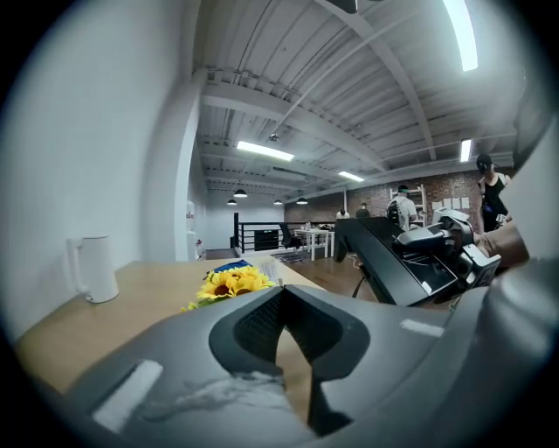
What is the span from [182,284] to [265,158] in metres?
3.654

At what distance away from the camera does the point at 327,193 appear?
5.390 metres

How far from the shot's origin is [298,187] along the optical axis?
210.49 inches

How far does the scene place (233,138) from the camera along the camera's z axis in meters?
2.738

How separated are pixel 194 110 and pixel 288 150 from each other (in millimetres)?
2693

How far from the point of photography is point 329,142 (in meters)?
2.354

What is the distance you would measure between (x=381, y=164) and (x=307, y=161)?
7.630 feet

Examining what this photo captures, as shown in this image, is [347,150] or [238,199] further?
[238,199]

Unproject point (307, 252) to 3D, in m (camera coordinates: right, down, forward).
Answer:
(0.849, 1.070, 3.989)

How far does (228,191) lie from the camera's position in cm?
525.5

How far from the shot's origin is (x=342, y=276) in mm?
2122

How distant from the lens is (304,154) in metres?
3.580

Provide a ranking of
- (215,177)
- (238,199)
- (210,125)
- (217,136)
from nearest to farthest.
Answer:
1. (210,125)
2. (217,136)
3. (215,177)
4. (238,199)

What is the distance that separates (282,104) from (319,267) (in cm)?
311.1

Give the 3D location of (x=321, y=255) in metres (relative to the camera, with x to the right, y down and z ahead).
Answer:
(1.174, 1.077, 3.582)

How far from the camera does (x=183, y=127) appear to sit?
0.935m

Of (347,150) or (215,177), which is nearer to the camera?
(347,150)

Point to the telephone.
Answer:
(393, 263)
